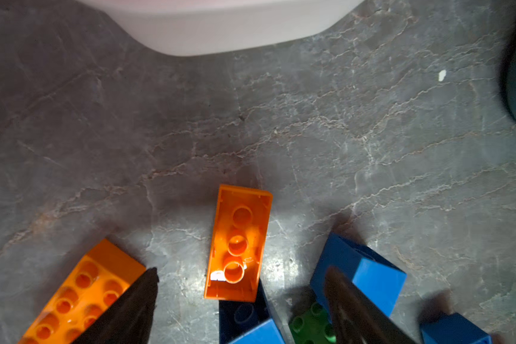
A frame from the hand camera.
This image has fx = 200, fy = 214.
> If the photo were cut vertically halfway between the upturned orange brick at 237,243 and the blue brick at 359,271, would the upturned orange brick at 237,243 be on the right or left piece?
left
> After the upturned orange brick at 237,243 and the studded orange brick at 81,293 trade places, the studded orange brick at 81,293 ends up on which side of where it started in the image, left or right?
right
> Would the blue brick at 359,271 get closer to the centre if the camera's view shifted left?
no
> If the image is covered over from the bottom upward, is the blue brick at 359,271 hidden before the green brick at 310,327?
no
